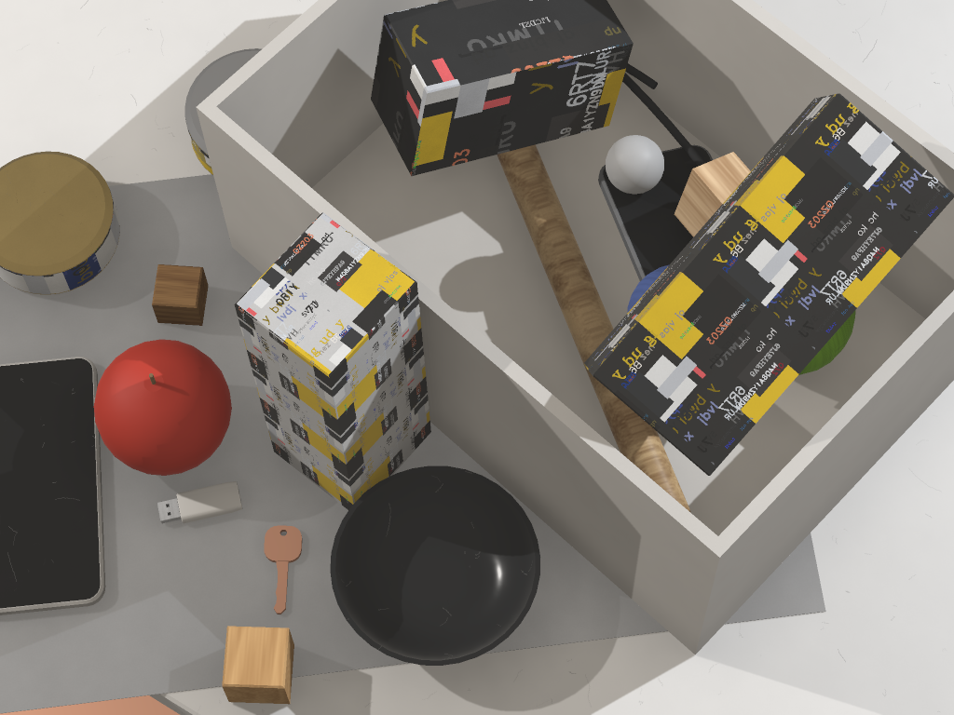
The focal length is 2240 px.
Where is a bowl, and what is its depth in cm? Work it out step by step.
Position in the image: (435, 565)
Opposite edges: (331, 565), (539, 565)
Size in the image = 539 - 331 = 208 px
True size ≈ 11.8 cm
Depth = focal length · true size / size in the image = 2240 · 11.8 / 208 = 127.1 cm
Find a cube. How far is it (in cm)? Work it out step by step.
Position in the image: (180, 294)
Opposite edges: (178, 323), (182, 265)
Size in the image = √((182 - 178)² + (323 - 265)²) = 58 px
True size ≈ 3.5 cm
Depth = focal length · true size / size in the image = 2240 · 3.5 / 58 = 135.2 cm
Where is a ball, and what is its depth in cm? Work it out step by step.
Position in the image: (634, 164)
Opposite edges: (634, 135), (634, 193)
Size in the image = 193 - 135 = 58 px
True size ≈ 3.3 cm
Depth = focal length · true size / size in the image = 2240 · 3.3 / 58 = 127.4 cm
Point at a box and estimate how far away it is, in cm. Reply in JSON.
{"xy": [337, 360], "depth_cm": 112.9}
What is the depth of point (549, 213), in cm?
136.0
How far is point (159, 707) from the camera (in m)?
2.07
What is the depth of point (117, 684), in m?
1.27
